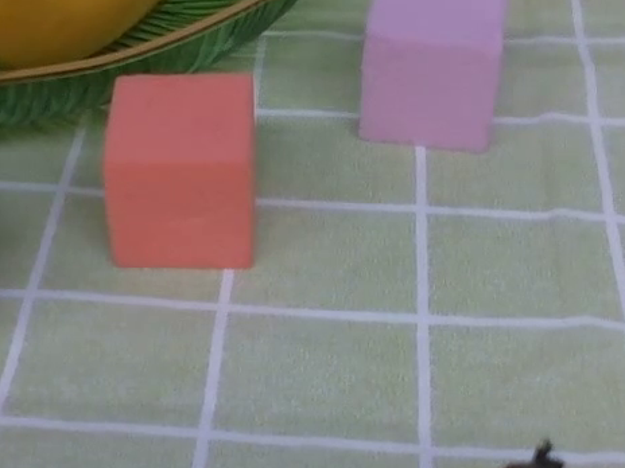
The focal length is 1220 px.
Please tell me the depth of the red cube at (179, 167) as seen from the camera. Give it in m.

0.277 meters

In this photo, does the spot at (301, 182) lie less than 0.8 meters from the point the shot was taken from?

yes

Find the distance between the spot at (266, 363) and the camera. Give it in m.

0.279 meters

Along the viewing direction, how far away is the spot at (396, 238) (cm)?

31.0 centimeters

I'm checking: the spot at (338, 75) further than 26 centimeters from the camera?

yes

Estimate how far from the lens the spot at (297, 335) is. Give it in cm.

28.6 centimeters

